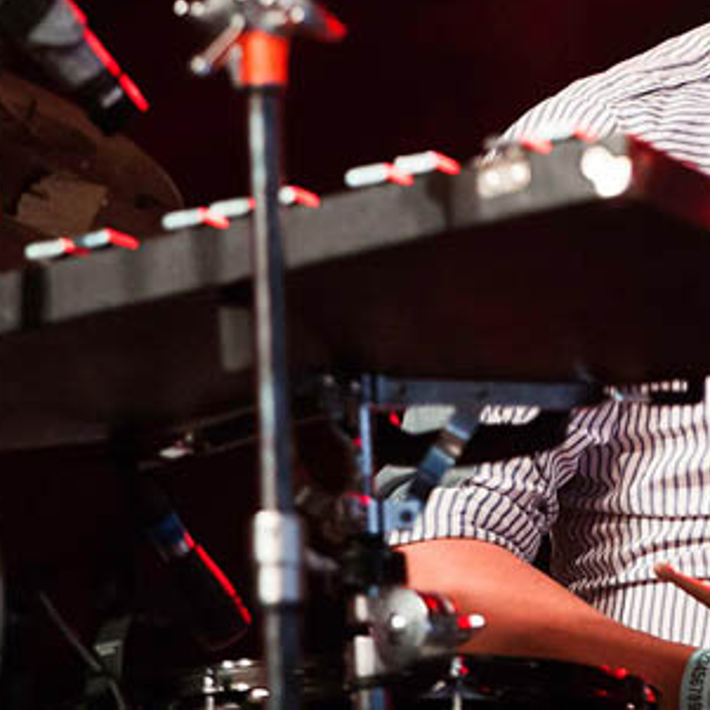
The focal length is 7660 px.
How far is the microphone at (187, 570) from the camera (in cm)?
422.3
